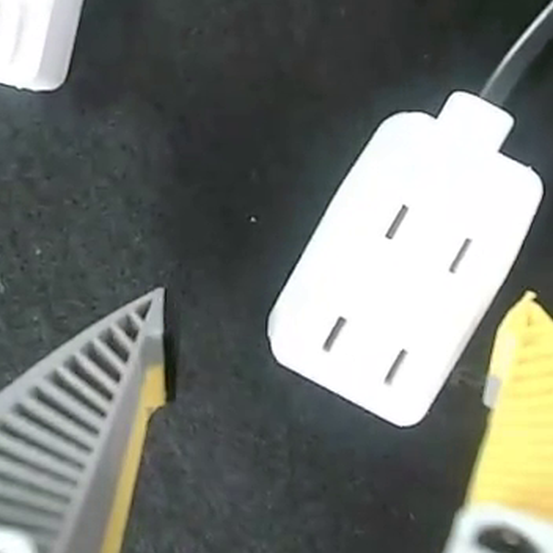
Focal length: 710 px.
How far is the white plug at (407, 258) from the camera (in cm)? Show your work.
Physical size ≈ 5.5 cm
Edges: (334, 391), (492, 105)
Size in pixels = √((492 − 334)² + (391 − 105)²) = 327 px
Distance from the camera = focal length × physical size / size in pixels = 710 × 5.5 / 327 = 11.9 cm
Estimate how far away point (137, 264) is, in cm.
14.3
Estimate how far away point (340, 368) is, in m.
0.119
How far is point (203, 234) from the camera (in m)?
0.142
